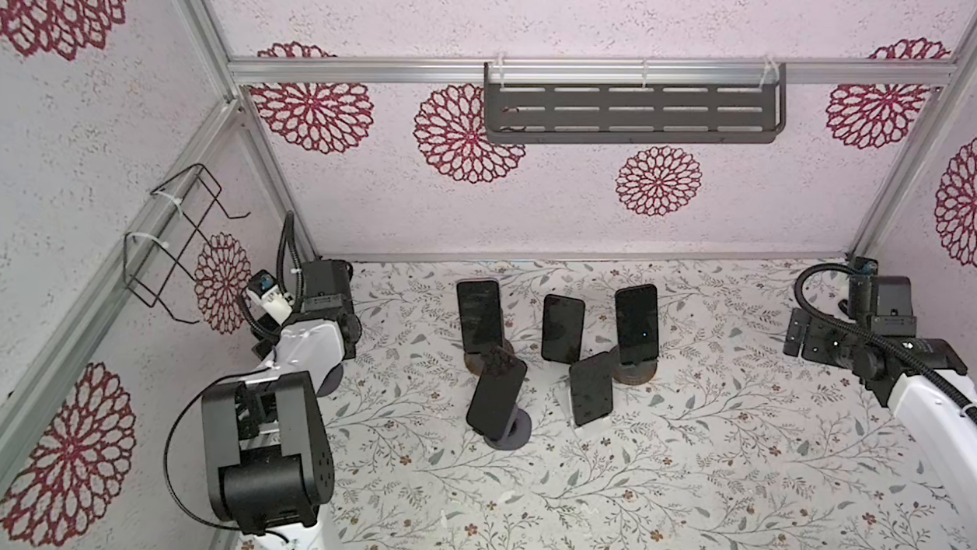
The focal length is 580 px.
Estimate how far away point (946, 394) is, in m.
0.536
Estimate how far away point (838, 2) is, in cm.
88.7
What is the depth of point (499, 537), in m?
0.869
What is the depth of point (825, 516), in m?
0.887
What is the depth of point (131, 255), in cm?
72.4
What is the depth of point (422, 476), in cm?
93.0
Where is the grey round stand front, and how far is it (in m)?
(518, 429), 0.984 m
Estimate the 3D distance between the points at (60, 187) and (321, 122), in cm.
45.6
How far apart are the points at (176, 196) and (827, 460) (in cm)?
105.6
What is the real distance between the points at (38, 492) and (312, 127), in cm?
68.3
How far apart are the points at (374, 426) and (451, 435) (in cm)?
13.6
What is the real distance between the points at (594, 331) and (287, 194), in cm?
65.8
